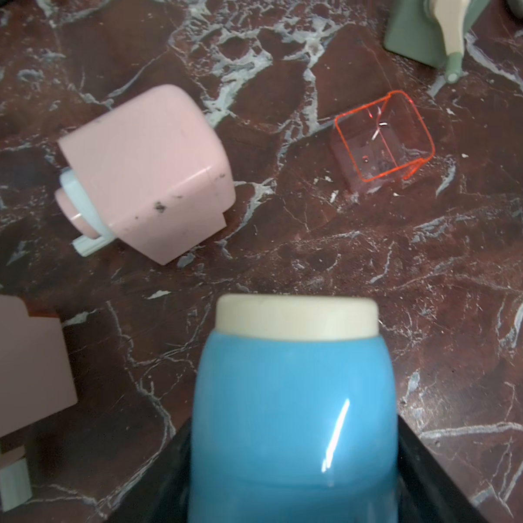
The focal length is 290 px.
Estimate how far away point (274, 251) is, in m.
0.214
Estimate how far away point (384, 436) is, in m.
0.072
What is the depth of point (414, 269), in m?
0.225
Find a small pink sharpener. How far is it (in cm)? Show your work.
Location: (145, 180)
Edges: (72, 223), (220, 142)
Size in pixels = √((220 − 72)² + (223 − 142)²) = 169 px
True size ≈ 7.7 cm
Depth = focal length × true size ÷ size in pixels = 290 × 7.7 ÷ 169 = 13.2 cm
